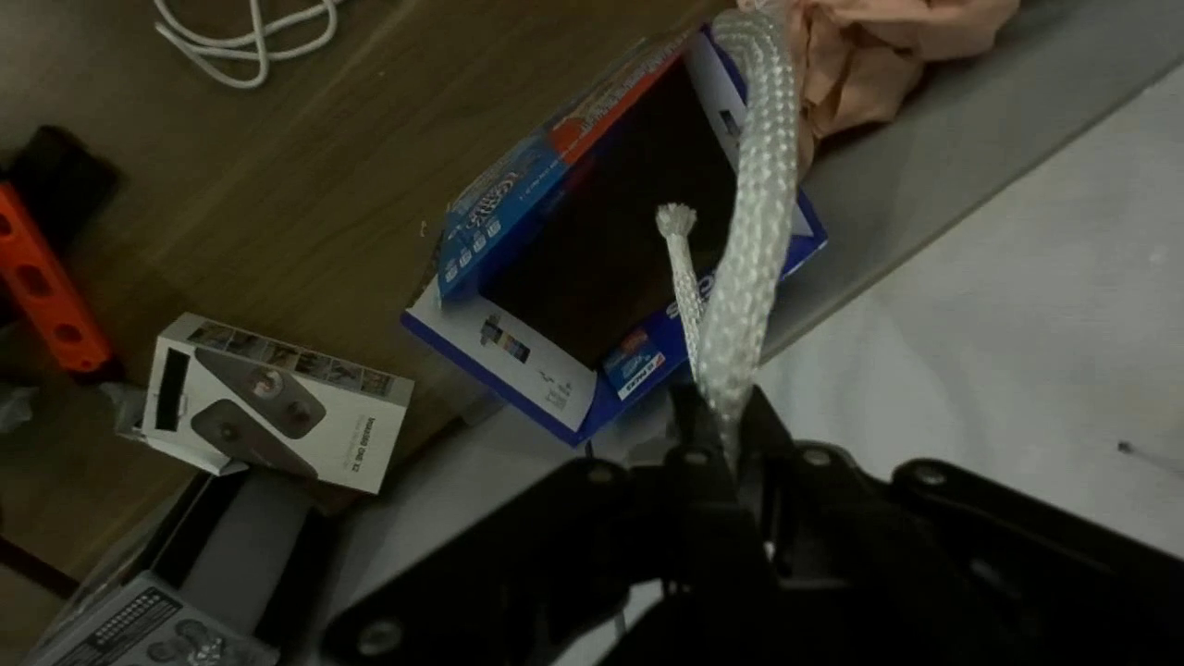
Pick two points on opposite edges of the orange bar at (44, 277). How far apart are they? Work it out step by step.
Physical size ≈ 5.1 cm
Endpoints: (13, 297), (62, 267)
Size in the image = √((62 − 13)² + (297 − 267)²) = 57 px
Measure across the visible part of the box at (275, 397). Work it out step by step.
Physical size ≈ 12.2 cm
Endpoints: (255, 463), (291, 345)
Size in the image = √((291 − 255)² + (463 − 345)²) = 123 px
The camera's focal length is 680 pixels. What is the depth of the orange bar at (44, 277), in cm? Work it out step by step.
Depth = focal length × physical size ÷ size in the image = 680 × 5.1 ÷ 57 = 60.8 cm
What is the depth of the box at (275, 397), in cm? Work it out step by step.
Depth = focal length × physical size ÷ size in the image = 680 × 12.2 ÷ 123 = 67.4 cm
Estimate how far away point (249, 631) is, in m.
0.590
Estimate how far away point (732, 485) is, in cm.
12.0
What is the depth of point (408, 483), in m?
0.769
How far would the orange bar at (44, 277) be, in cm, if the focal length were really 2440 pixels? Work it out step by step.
Depth = focal length × physical size ÷ size in the image = 2440 × 5.1 ÷ 57 = 218.3 cm
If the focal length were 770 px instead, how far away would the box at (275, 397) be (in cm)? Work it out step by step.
Depth = focal length × physical size ÷ size in the image = 770 × 12.2 ÷ 123 = 76.4 cm
